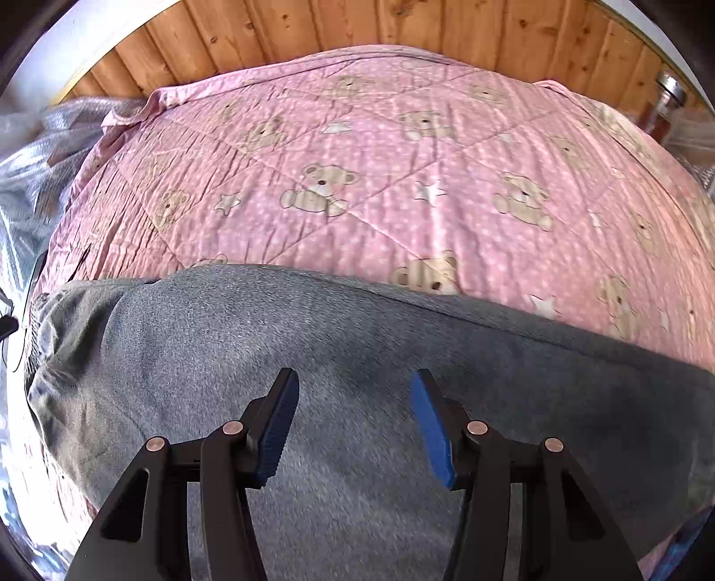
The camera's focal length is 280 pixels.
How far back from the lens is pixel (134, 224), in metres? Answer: 0.245
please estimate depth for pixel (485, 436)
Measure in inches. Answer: 2.8
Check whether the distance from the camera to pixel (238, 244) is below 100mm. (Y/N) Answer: N
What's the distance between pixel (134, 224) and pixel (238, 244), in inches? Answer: 7.3
